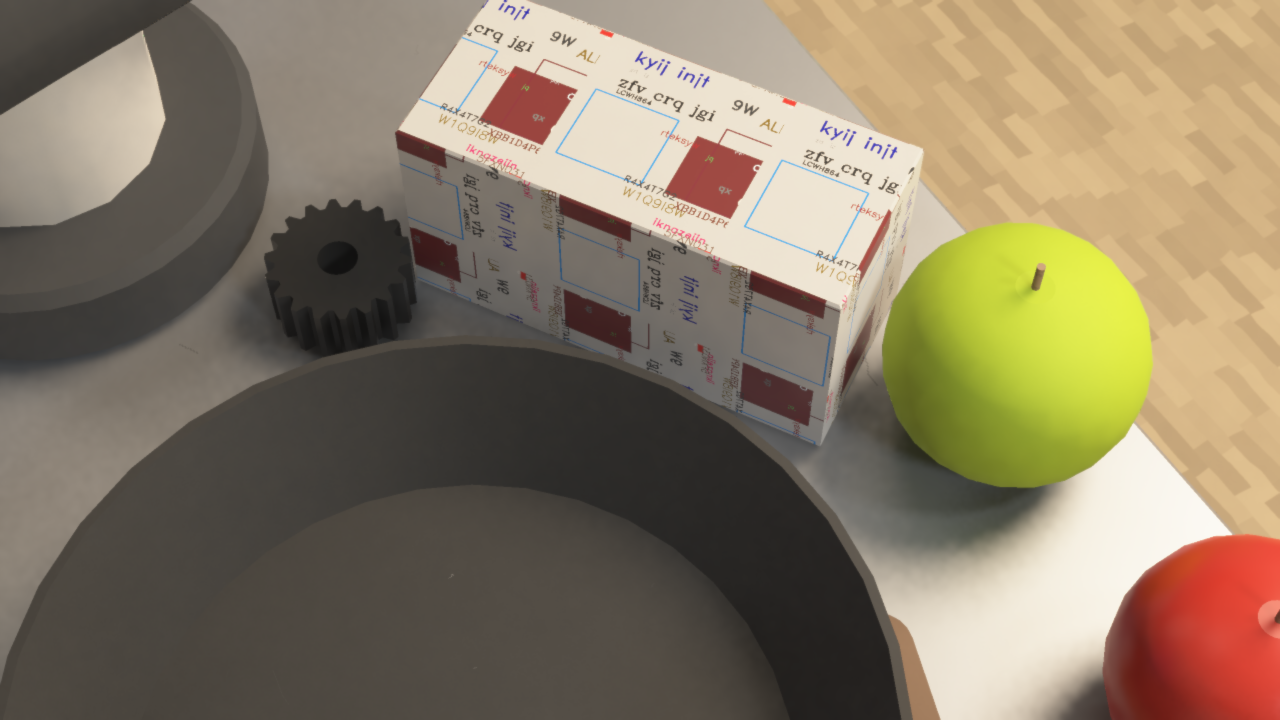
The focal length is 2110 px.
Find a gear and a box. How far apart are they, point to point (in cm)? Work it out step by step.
Gear: pixel (341, 277), depth ≈ 65.3 cm
Box: pixel (657, 212), depth ≈ 59.8 cm
Gap in the image plane ≈ 9.8 cm
Depth gap = 65.3 - 59.8 = 5.5 cm
Total distance = √(gap in the image plane² + depth gap²) = √(9.8² + 5.5²) = 11.2 cm
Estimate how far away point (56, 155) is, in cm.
62.5
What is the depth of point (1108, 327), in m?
0.591
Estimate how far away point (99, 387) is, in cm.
65.8
